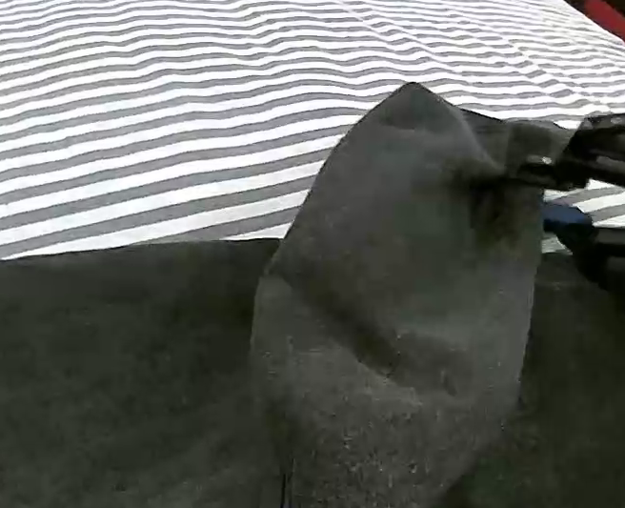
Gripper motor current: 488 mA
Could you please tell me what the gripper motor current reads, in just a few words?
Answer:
It reads 488 mA.
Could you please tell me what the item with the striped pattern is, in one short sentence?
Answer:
It is a piece of striped fabric that looks like a bed sheet.
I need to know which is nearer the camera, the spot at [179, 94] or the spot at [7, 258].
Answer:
the spot at [7, 258]
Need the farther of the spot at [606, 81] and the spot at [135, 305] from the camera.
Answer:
the spot at [606, 81]
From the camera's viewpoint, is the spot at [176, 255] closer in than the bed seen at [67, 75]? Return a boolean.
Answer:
true
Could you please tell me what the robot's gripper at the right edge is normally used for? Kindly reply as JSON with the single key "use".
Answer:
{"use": "grasping and holding objects"}
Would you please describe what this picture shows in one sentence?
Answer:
A gripper on the right is holding up a fold of dark grey fabric, with a grey-and-white striped cloth spread out behind it.
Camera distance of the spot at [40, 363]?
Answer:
approximately 19.8 cm
